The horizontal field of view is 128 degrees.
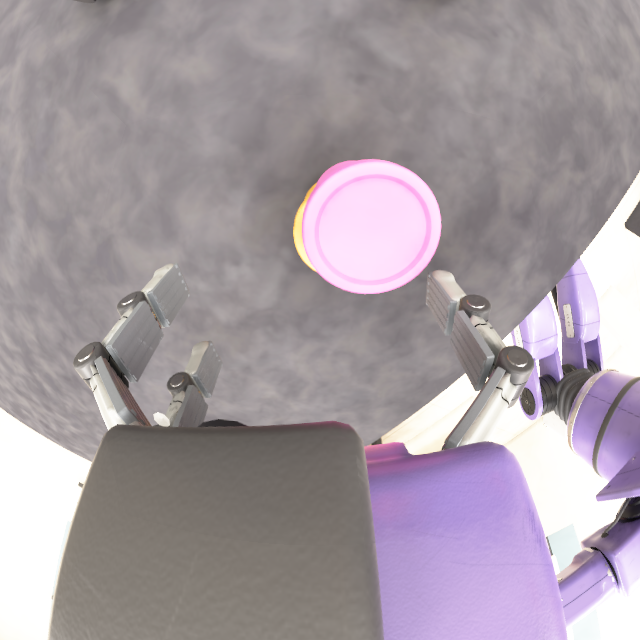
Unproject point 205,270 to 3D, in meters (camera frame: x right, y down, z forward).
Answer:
(-0.111, -0.048, 0.261)

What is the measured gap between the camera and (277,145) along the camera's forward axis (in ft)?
0.643

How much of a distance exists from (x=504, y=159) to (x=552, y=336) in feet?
1.765

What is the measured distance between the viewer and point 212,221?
23.1cm

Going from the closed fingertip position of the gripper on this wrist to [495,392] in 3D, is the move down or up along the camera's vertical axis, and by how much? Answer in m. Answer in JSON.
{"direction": "down", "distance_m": 0.033}

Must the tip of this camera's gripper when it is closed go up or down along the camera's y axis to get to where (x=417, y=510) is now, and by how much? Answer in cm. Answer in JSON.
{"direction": "down", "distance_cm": 3.7}

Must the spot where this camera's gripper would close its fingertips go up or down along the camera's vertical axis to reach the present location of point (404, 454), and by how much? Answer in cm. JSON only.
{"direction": "down", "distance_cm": 3.4}

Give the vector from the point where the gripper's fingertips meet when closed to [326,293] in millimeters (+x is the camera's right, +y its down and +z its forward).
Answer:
(12, -17, 131)

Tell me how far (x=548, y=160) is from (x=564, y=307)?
0.590 metres

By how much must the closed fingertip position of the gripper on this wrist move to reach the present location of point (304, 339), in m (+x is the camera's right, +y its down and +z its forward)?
(-0.012, 0.031, 0.166)

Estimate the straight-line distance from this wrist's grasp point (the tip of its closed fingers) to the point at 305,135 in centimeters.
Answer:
14.0

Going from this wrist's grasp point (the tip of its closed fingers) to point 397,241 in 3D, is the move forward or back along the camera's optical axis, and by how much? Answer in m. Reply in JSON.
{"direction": "back", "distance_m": 0.036}

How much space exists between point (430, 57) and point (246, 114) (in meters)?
0.156

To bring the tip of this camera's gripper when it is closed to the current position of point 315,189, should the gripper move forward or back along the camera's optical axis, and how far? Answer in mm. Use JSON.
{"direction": "back", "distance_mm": 50}

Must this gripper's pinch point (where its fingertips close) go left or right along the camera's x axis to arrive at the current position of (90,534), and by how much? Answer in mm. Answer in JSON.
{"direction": "left", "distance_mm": 17}

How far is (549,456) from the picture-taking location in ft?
6.421

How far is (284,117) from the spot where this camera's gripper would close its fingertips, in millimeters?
151

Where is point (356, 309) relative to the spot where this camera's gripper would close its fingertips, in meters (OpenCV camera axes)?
(0.044, -0.001, 0.144)

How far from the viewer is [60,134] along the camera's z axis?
0.498 ft

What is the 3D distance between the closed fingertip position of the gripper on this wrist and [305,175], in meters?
0.123
